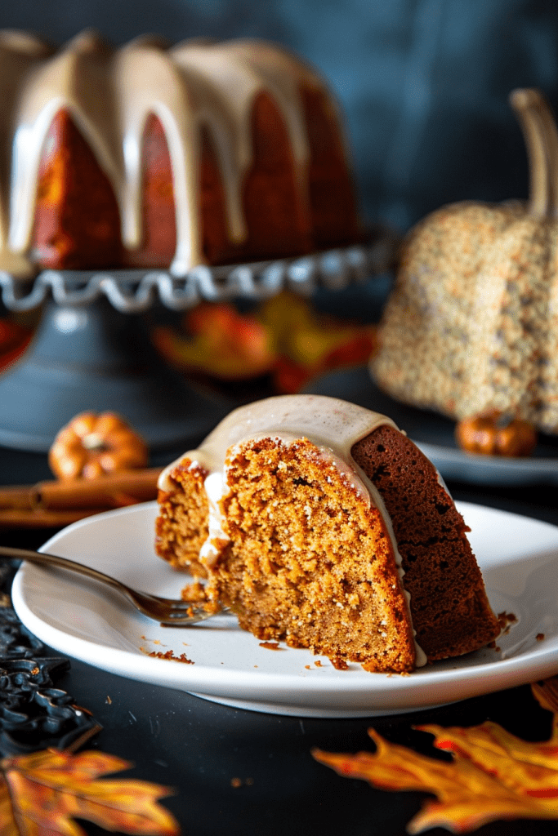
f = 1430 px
(1) Looking at this photo, what's the depth of the pumpkin spice cake slice at (326, 535)?
Solution: 433 millimetres
(2) Looking at this photo, what's the depth of the gourd stem at (534, 148)?
Solution: 655 millimetres
(3) Looking at this photo, what's the depth of the small orange pumpkin at (96, 447)?
Solution: 581 millimetres
(4) Looking at this photo, what's the depth of point (119, 691)?
Solution: 428 millimetres
(5) Looking at this photo, what's the depth of the cinnamon stick at (97, 491)?
Solution: 529 millimetres
